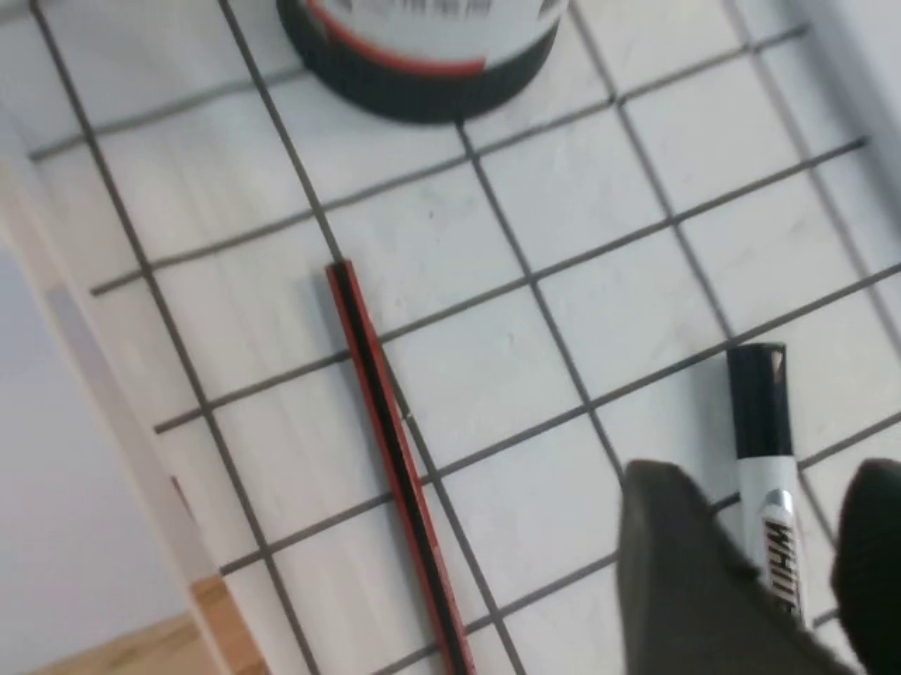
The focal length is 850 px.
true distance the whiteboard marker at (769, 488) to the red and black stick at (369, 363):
12 cm
